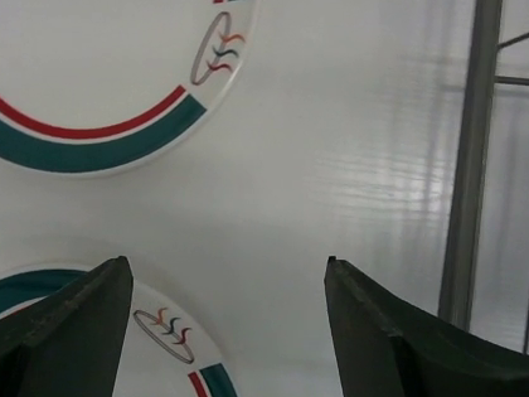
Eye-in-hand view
The separation between the fingertips and the white plate at (73, 51) measures 18.5 cm.
